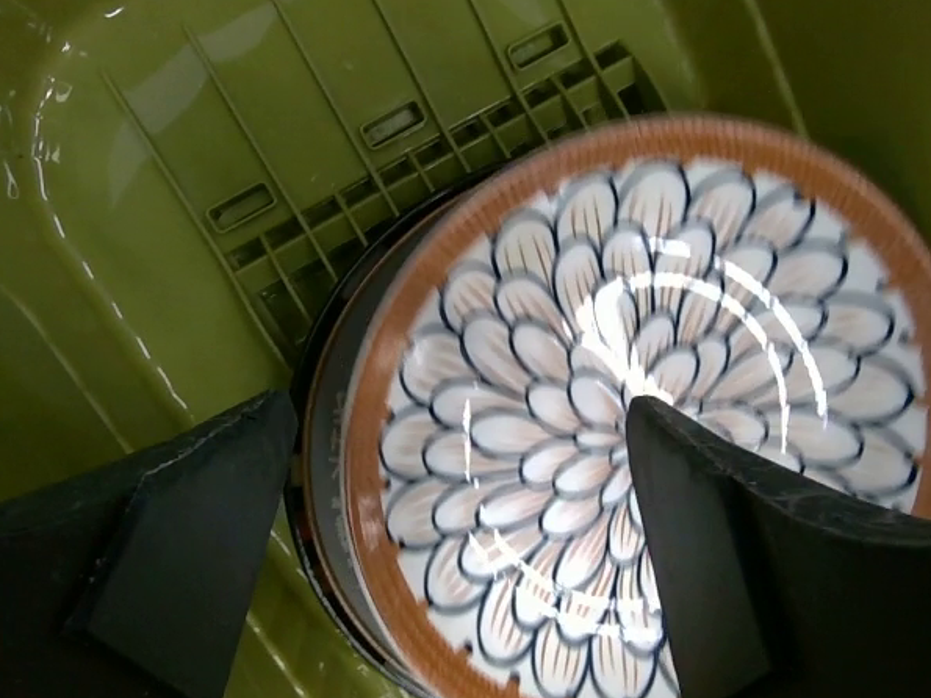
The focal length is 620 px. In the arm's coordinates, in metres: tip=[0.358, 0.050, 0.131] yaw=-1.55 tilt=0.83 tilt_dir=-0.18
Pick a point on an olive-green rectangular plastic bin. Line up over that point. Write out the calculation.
Olive-green rectangular plastic bin: pixel (163, 161)
Spot straight below the gripper: (444, 394)
Offset right in the picture: about -0.087 m
Offset up in the picture: about 0.074 m
Picture right, in the arm's axes = (cos(yaw), sin(yaw)) = (cos(-1.55), sin(-1.55)) = (0.021, -1.000)
Picture up, in the arm's axes = (-sin(yaw), cos(yaw)) = (1.000, 0.021)
Move = offset right * picture right + offset up * picture up = -0.087 * (0.021, -1.000) + 0.074 * (1.000, 0.021) = (0.072, 0.089) m
New position = tip + move = (0.358, 0.050) + (0.072, 0.089) = (0.430, 0.139) m
Distance to move = sqrt(0.072^2 + 0.089^2) = 0.114 m
Lined up already (within 0.02 m)? 0.114 >= 0.02, so no
